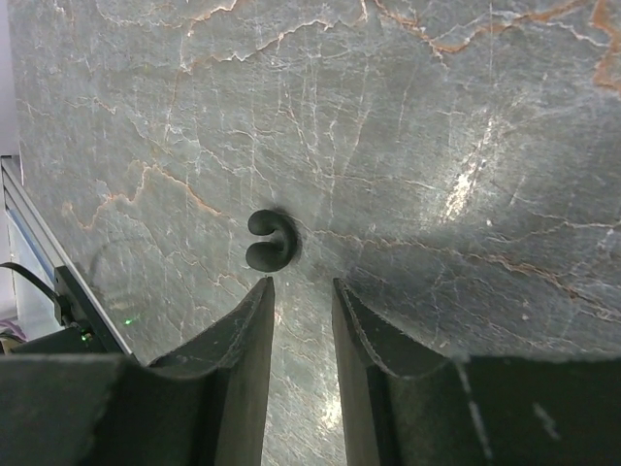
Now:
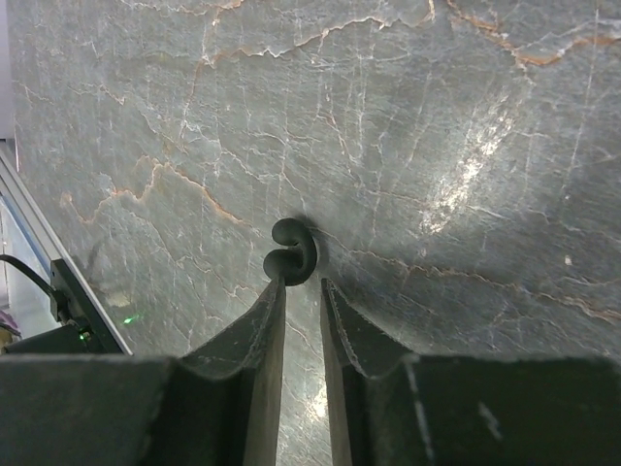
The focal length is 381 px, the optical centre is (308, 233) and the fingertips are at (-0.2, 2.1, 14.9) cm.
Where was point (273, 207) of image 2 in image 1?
[246, 198]
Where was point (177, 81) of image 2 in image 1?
[160, 88]
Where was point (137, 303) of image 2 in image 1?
[134, 301]
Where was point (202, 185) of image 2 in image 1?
[185, 183]
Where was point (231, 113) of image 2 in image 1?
[207, 114]
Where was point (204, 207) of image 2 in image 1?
[188, 203]
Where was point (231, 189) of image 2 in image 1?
[210, 184]
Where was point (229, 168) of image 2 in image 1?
[208, 165]
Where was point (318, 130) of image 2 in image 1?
[280, 124]
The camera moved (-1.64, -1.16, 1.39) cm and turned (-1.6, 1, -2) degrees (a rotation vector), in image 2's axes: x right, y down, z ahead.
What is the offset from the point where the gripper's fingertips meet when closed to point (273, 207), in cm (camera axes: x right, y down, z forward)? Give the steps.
In image 1: (246, 198)
Lens distortion: small
Corrected for the turn = (246, 198) rotated by (1.6, -1, 2) degrees = (240, 185)
Parallax in x = 240 − 273 = -33 px
Pixels from centre = 240 − 308 = -68 px
Depth = (focal length × move right − pixels from centre × move ahead) ÷ parallax = (381 × (-1.64) − (-68) × 1.39) ÷ (-33) = (-624.84 − (-94.52)) ÷ (-33) = -530.32 ÷ (-33) = 16.1 cm
Right of the camera = (x − centre x) × depth ÷ focal length = (273 − 308) × 16.1 ÷ 381 = -1.5 cm
Down from the camera = (y − centre y) × depth ÷ focal length = (207 − 233) × 16.1 ÷ 381 = -1.1 cm
From the fingertips = (right, down, depth) − fingertips = (-1.5, -1.1, 16.1) − (-0.2, 2.1, 14.9) = (-1.3, -3.2, 1.2) cm
Is that point where the fingertips would close? no
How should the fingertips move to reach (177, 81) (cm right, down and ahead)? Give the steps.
In image 1: (160, 88)
Lens distortion: small
Corrected for the turn = (160, 88) rotated by (1.6, -1, 2) degrees = (156, 69)
Parallax in x = 156 − 177 = -21 px
Pixels from centre = 156 − 308 = -152 px
Depth = (focal length × move right − pixels from centre × move ahead) ÷ parallax = (381 × (-1.64) − (-152) × 1.39) ÷ (-21) = (-624.84 − (-211.28)) ÷ (-21) = -413.56 ÷ (-21) = 19.7 cm
Right of the camera ≈ -6.9 cm
Down from the camera ≈ -8.0 cm
From the fingertips = (right, down, depth) − fingertips = (-6.9, -8.0, 19.7) − (-0.2, 2.1, 14.9) = (-6.7, -10.1, 4.8) cm
Is that point where the fingertips would close? no
